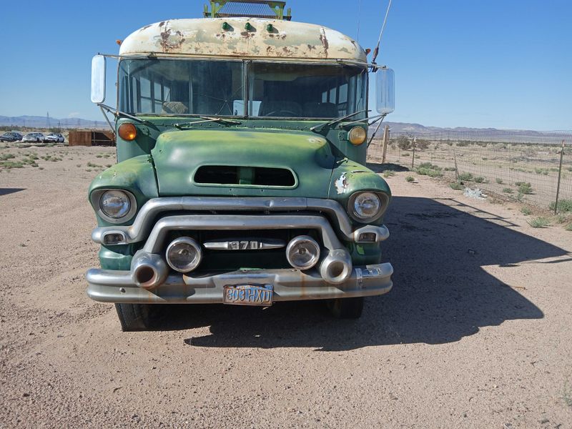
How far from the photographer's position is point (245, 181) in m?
3.83

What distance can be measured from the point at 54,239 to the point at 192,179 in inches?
193

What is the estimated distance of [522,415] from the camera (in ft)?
10.3

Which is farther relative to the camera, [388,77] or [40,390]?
[388,77]

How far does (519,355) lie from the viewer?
3984mm

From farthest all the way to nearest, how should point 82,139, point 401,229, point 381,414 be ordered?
point 82,139 > point 401,229 > point 381,414

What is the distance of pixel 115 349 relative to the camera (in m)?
3.96

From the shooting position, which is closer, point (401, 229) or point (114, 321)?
point (114, 321)

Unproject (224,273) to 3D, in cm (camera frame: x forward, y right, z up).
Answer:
(360, -45, -43)

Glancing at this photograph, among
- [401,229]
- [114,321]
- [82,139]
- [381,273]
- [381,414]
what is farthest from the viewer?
[82,139]

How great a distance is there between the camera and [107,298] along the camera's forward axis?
3555 mm

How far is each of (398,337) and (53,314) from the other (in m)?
3.22

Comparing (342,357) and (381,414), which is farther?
(342,357)

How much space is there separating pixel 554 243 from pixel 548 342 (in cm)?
449

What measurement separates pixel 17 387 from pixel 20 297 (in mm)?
1941

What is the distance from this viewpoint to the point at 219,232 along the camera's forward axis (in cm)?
374

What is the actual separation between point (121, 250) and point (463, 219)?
8049mm

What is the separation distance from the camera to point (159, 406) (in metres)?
3.17

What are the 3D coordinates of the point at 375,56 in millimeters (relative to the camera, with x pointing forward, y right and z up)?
(5355, 976, 1729)

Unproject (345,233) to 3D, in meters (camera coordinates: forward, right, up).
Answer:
(3.71, 0.45, -0.14)

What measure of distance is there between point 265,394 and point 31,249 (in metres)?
5.07

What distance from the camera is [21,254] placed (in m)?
6.66

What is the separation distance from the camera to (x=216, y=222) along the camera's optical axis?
3.43m
